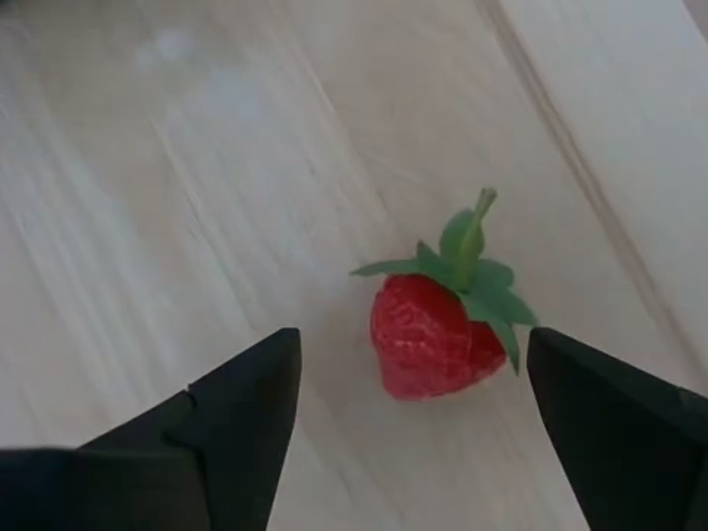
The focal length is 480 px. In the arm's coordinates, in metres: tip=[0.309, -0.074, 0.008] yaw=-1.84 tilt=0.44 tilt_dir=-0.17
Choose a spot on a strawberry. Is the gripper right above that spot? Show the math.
Strawberry: pixel (438, 328)
Spot straight below the gripper: (419, 353)
Offset right in the image ≈ 0.003 m
Offset up in the image ≈ 0.006 m
Image right, in the arm's axes = (cos(yaw), sin(yaw)) = (cos(-1.84), sin(-1.84)) = (-0.266, -0.964)
Image up, in the arm's axes = (-sin(yaw), cos(yaw)) = (0.964, -0.266)
Move = offset right * image right + offset up * image up = 0.003 * (-0.266, -0.964) + 0.006 * (0.964, -0.266) = (0.005, -0.004) m
New position = tip + move = (0.309, -0.074) + (0.005, -0.004) = (0.314, -0.078) m
Distance to move = sqrt(0.005^2 + (-0.004)^2) = 0.006 m
Lined up (within 0.02 m)? 0.006 < 0.02, so yes
